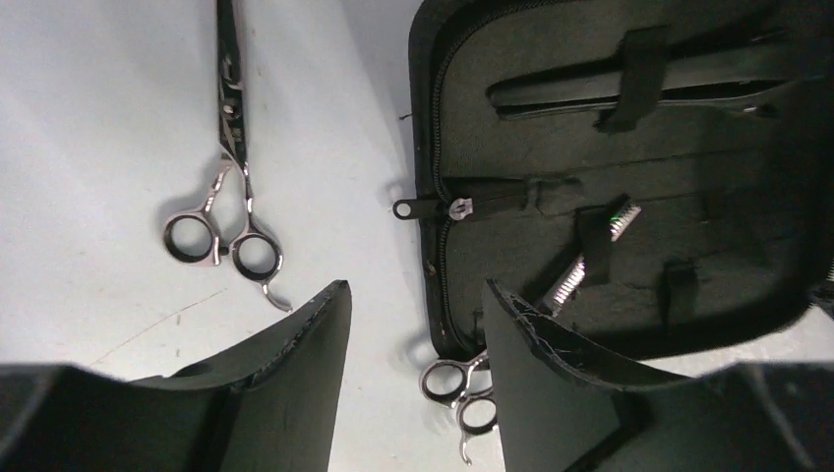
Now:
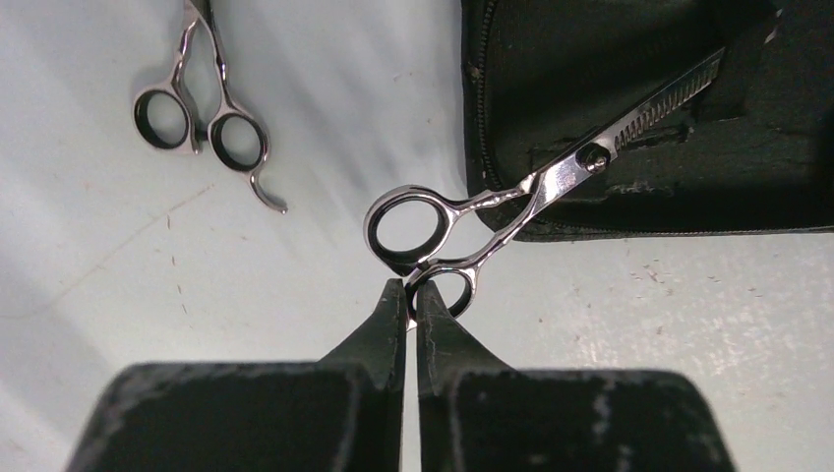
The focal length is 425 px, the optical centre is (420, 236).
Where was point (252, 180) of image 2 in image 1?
[263, 287]
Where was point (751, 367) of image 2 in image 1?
hidden
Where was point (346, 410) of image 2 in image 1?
on the gripper
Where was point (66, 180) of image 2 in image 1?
[80, 285]
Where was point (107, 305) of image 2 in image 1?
hidden
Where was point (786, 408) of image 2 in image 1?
hidden
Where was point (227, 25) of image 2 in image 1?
[256, 169]
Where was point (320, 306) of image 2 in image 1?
hidden
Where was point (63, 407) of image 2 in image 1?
out of view
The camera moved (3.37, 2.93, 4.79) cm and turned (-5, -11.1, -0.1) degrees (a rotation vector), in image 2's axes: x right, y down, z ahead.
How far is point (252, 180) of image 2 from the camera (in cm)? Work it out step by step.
In image 1: (263, 287)
Lens distortion: small
With the camera's turn undone = (263, 287) rotated by (5, 11.1, 0.1) degrees = (352, 248)
Parallax in x = 352 - 252 = 100 px
Pixels from centre = 352 - 420 = -68 px
Depth = (focal length * move right - pixels from centre * move ahead) / parallax = (425 * 3.37 - (-68) * 4.79) / 100 = (1432.25 - (-325.72)) / 100 = 1757.97 / 100 = 17.6 cm
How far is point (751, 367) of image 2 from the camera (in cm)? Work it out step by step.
In image 1: hidden, so can't triangulate
Estimated depth ≈ 19.2 cm
